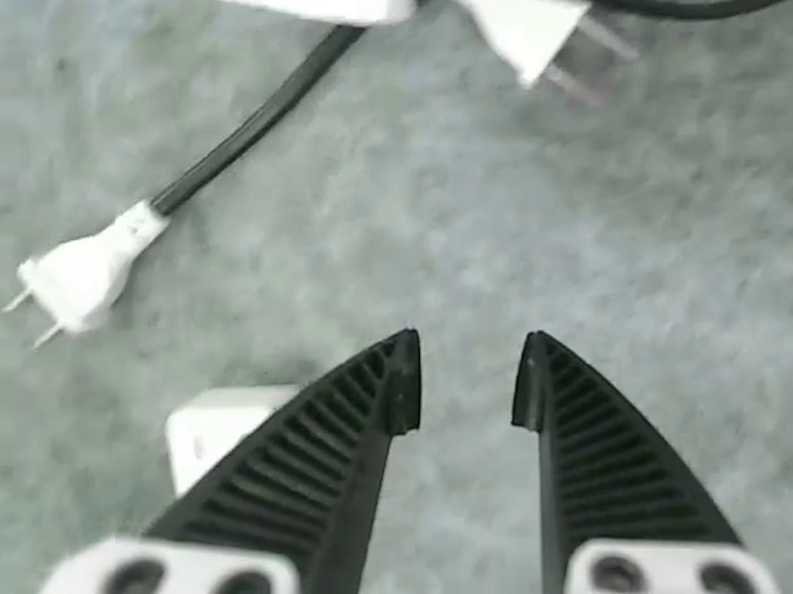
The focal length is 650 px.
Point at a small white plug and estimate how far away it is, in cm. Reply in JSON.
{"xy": [75, 281], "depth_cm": 17.3}
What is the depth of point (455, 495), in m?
0.181
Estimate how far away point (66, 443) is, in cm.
19.7
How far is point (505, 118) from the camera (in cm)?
16.0
